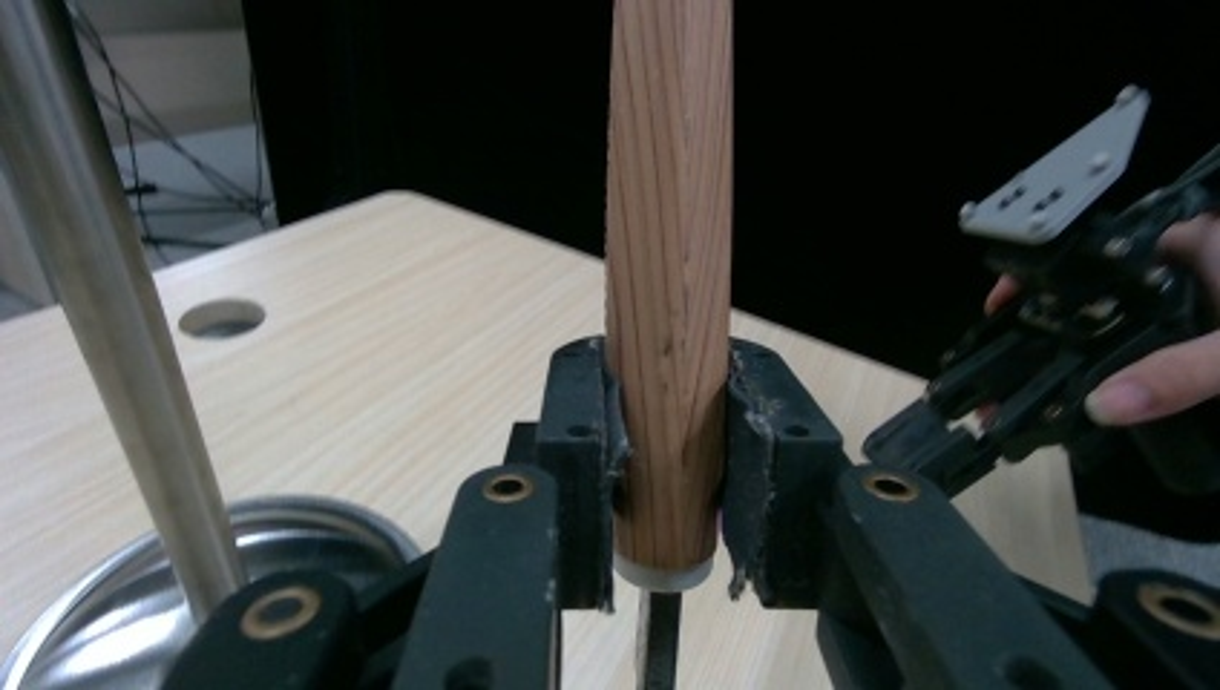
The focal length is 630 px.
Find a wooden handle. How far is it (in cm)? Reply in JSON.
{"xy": [671, 58], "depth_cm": 8.6}
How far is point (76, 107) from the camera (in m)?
0.12
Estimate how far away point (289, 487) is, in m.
0.31
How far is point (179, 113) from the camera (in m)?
1.38
